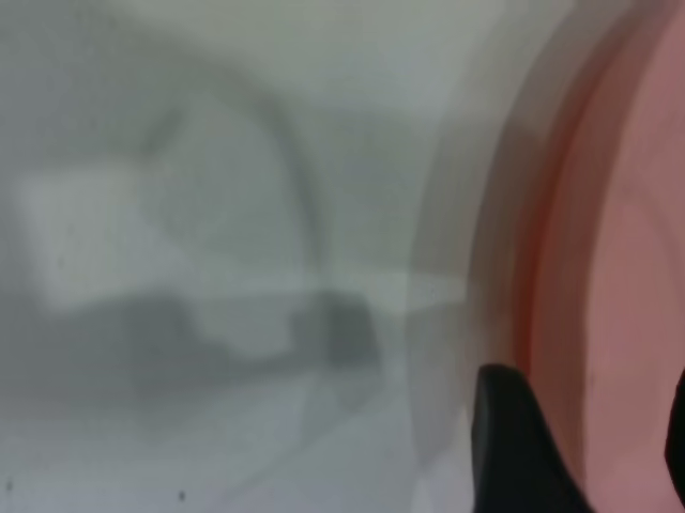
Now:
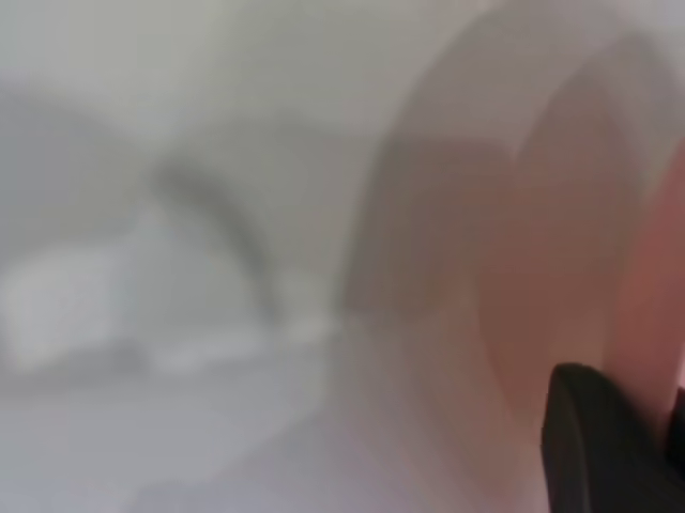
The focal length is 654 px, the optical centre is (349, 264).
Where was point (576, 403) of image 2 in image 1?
on the gripper
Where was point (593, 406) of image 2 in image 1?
on the gripper
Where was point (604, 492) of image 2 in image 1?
on the gripper
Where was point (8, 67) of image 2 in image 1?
out of view
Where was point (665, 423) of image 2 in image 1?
on the gripper
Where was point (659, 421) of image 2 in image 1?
on the gripper
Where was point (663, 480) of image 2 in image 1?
on the gripper
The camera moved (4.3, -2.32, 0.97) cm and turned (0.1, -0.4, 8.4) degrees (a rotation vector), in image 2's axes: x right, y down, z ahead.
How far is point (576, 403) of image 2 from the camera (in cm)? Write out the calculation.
Match in image 1: it moves with the camera, so can't triangulate
Depth by eye ≈ 11.0 cm
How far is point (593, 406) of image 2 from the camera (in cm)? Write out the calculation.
Match in image 1: it moves with the camera, so can't triangulate
Depth by eye ≈ 10.7 cm
